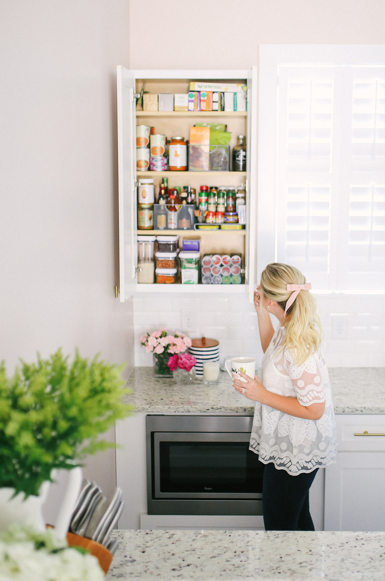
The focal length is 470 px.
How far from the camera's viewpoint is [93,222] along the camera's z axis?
184 centimetres

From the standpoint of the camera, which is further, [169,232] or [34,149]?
[169,232]

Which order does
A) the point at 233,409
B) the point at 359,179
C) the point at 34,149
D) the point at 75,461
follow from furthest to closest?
the point at 359,179, the point at 233,409, the point at 34,149, the point at 75,461

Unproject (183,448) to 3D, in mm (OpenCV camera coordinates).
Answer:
(-43, 754, 2229)

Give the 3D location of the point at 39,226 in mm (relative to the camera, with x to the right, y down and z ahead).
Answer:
(-419, -176, 1273)

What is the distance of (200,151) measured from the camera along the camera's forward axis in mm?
2391

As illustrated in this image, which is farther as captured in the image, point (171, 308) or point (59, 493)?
point (171, 308)

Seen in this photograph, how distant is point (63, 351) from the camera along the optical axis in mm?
1502

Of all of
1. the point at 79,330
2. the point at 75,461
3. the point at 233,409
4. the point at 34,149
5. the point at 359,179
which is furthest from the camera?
the point at 359,179

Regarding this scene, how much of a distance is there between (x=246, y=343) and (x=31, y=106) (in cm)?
188

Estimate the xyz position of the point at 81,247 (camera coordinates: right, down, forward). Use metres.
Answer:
(-0.40, -0.16, 1.68)

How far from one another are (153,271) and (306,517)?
137 centimetres

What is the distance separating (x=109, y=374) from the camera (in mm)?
625

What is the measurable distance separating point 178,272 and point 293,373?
107 cm

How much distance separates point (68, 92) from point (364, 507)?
2187 millimetres

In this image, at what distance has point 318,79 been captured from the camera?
2.53 meters

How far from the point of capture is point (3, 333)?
3.54 feet

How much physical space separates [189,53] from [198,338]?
1600 mm

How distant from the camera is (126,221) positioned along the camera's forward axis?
209 cm

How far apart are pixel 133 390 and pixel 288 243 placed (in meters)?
1.18

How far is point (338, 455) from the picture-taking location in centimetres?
219

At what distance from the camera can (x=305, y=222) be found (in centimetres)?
262

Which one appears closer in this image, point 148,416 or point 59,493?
point 59,493
